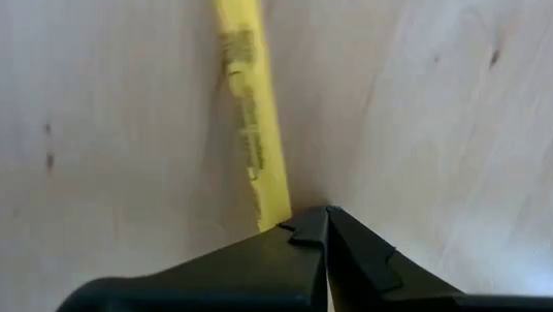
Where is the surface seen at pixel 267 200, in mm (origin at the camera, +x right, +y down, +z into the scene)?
(-2, 13, 94)

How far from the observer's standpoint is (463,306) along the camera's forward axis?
0.034 m

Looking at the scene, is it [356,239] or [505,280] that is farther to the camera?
[505,280]

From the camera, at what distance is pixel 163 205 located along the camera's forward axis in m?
0.091

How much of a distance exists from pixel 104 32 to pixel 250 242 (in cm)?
5.7

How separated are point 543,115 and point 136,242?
14.0 centimetres

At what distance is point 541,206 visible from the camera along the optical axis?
0.432 feet

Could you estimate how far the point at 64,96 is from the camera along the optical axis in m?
0.076

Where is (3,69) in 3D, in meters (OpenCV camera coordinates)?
(-0.058, -0.018, 0.072)

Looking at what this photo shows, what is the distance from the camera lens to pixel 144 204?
8.9 cm

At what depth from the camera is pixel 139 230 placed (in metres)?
0.091

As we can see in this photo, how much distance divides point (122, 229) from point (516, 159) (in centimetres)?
13.4

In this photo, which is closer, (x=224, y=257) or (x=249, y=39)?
(x=224, y=257)

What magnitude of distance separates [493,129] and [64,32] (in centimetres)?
12.7

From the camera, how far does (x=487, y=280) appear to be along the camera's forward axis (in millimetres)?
137

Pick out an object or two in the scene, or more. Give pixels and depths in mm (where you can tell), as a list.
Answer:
- yellow marker (248, 110): 86 mm
- tabletop (443, 98)

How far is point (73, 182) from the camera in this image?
8.3 cm

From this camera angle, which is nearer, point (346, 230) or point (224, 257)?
point (224, 257)
